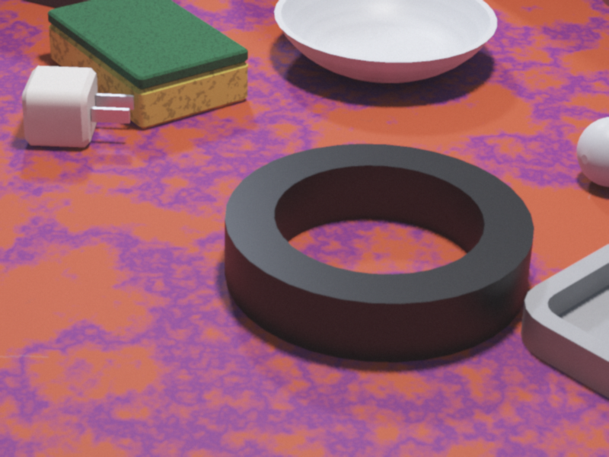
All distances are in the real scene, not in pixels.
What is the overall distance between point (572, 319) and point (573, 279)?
0.56 inches

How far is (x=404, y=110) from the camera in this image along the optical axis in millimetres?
651

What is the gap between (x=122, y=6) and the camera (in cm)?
67.8

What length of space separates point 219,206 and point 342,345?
0.358 feet

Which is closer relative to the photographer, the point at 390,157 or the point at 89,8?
the point at 390,157

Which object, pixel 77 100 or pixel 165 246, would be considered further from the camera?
pixel 77 100

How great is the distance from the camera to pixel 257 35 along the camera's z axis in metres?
0.717

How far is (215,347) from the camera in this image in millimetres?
494

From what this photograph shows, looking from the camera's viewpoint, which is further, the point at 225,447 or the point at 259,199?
the point at 259,199

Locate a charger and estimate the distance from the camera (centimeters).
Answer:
(68, 107), 59.9 centimeters

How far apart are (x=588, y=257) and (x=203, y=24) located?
0.749ft

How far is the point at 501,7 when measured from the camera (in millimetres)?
755

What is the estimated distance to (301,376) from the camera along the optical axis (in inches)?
18.96

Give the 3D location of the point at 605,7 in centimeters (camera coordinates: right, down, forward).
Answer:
(15.8, -11.6, 76.0)

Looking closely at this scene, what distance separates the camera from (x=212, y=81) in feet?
2.089

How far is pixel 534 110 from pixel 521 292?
16.4cm

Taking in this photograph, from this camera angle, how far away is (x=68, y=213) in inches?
22.31

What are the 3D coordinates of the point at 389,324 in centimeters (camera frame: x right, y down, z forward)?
(2.8, 3.2, 48.2)
